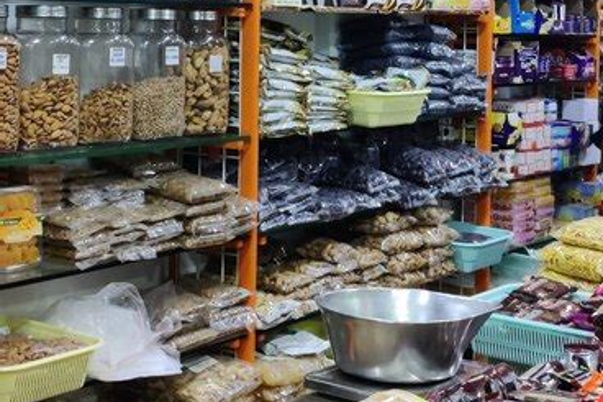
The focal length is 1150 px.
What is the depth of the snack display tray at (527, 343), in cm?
274.0
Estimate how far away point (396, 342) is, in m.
2.10
